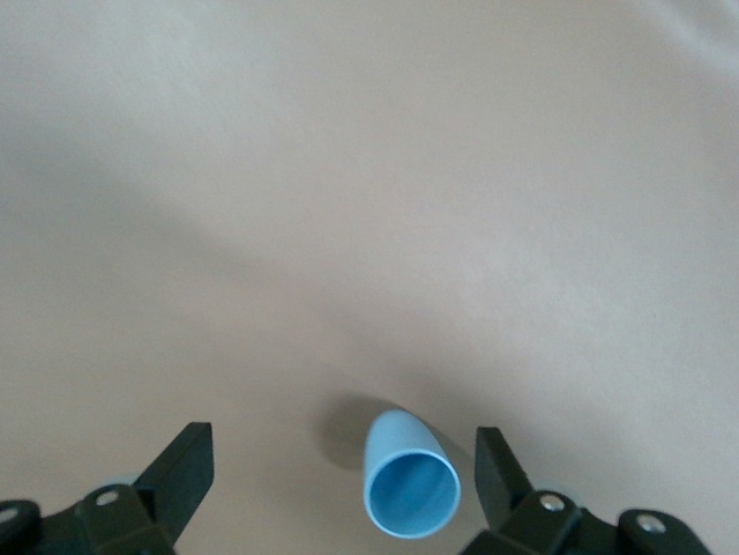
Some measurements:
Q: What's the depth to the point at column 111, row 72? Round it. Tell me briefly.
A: Looking through the camera, the point at column 111, row 72 is about 39 cm away.
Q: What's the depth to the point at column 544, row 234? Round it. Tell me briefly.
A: Looking through the camera, the point at column 544, row 234 is about 44 cm away.
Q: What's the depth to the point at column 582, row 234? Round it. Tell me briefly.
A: Looking through the camera, the point at column 582, row 234 is about 44 cm away.
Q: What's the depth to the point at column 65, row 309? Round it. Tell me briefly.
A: Looking through the camera, the point at column 65, row 309 is about 42 cm away.
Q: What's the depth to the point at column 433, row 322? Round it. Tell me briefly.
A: Looking through the camera, the point at column 433, row 322 is about 44 cm away.
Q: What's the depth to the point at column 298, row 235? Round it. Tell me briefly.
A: Looking through the camera, the point at column 298, row 235 is about 42 cm away.
